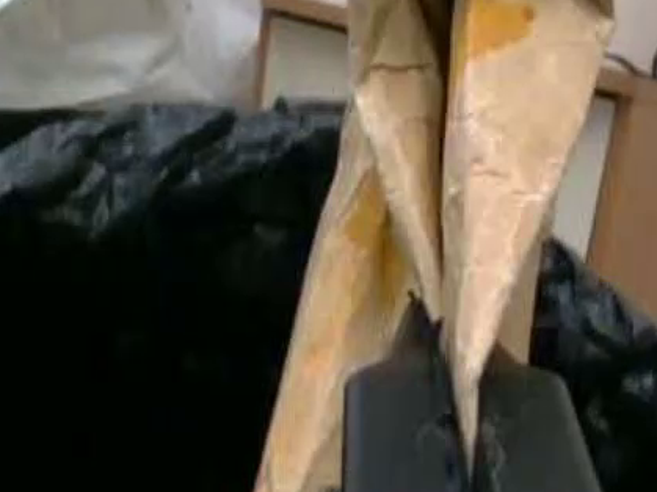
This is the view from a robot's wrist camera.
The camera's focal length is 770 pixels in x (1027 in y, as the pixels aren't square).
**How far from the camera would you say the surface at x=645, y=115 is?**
Around 620 mm

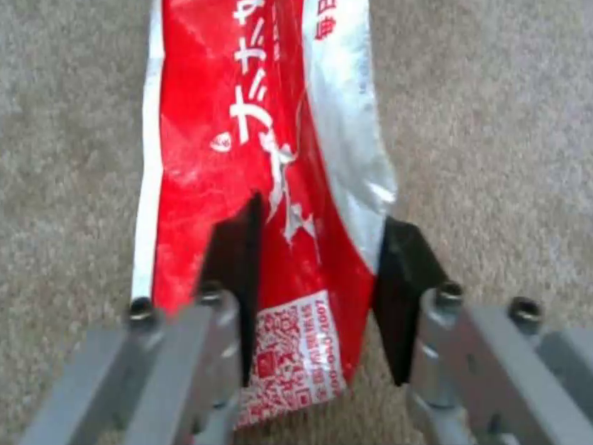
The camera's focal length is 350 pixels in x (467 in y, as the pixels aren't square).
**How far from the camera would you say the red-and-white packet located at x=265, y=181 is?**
Around 134 mm

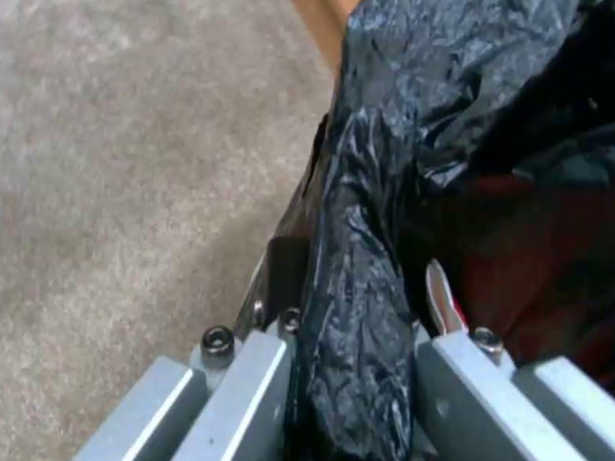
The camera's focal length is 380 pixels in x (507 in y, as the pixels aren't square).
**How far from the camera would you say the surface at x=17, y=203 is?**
Around 272 mm

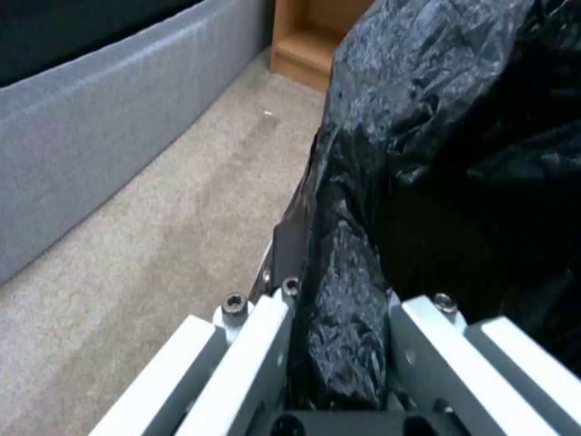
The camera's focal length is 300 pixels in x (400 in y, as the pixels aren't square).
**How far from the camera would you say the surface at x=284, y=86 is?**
Around 907 mm

